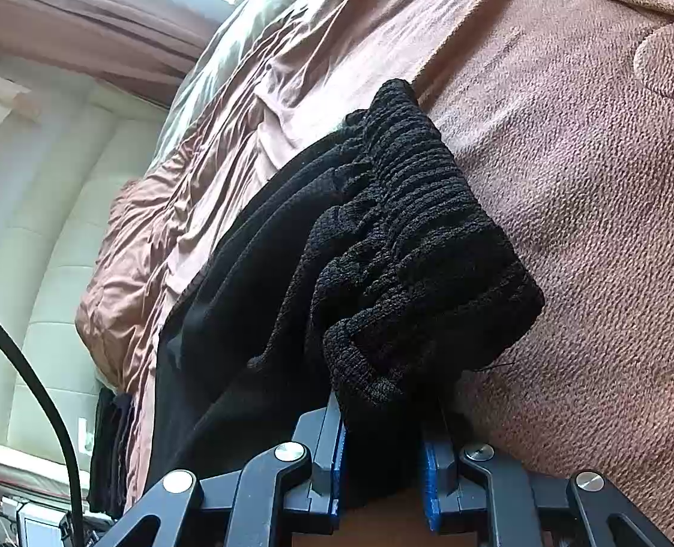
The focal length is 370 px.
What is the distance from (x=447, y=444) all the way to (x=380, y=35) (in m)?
0.319

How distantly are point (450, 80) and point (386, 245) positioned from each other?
126mm

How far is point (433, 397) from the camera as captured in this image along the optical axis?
91 mm

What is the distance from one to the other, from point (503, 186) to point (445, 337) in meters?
0.072

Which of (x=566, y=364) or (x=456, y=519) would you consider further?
(x=566, y=364)

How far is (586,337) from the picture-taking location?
84 millimetres

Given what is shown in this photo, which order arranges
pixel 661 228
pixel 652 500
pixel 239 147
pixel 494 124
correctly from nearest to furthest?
1. pixel 652 500
2. pixel 661 228
3. pixel 494 124
4. pixel 239 147

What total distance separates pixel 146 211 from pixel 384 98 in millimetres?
835

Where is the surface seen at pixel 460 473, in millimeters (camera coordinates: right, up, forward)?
(26, -44, 70)

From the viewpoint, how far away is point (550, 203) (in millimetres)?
105

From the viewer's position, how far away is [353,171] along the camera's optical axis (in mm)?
126

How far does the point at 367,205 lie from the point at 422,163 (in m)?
0.021

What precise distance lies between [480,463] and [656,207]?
85mm

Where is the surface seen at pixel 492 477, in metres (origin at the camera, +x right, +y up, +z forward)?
(0.031, -0.042, 0.063)

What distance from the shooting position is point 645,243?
0.248ft

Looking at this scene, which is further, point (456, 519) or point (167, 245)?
point (167, 245)

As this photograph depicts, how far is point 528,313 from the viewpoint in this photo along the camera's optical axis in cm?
7.7

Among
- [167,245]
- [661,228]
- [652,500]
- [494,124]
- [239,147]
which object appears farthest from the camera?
[167,245]

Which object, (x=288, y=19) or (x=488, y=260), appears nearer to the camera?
(x=488, y=260)

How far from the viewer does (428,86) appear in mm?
181

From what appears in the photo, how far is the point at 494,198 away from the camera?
125 mm

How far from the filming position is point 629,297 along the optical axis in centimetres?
7.6

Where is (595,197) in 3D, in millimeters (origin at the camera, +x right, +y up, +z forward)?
(78, 24, 92)
